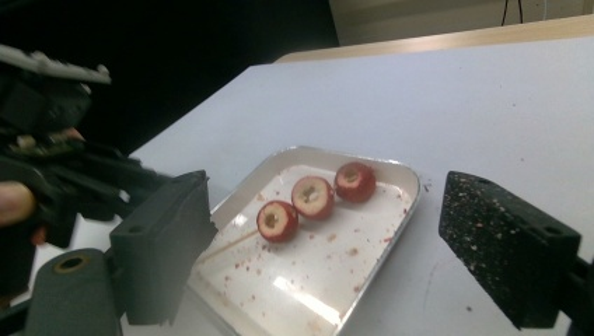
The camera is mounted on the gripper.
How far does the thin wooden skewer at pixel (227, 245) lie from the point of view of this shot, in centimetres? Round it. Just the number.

24

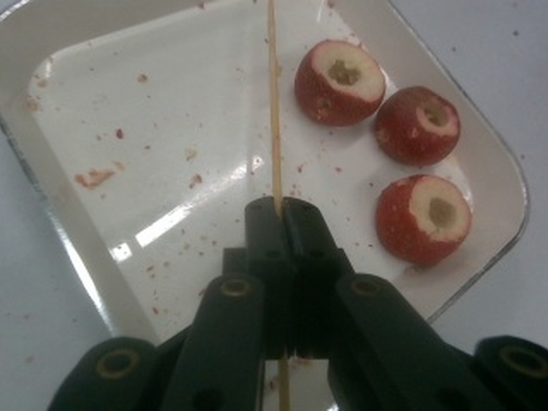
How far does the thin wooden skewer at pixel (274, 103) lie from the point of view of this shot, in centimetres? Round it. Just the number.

14

